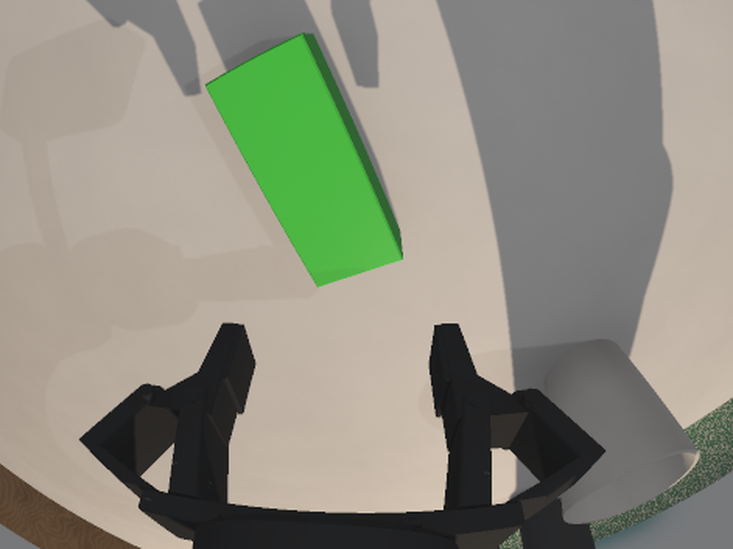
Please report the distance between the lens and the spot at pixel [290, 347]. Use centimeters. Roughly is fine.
approx. 22 cm

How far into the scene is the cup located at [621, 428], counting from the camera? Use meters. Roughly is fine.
approx. 0.15 m

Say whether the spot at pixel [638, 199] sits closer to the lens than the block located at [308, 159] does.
no

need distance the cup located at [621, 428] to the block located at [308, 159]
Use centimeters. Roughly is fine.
approx. 19 cm

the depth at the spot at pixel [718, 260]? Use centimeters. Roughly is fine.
approx. 17 cm

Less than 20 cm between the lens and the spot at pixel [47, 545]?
no

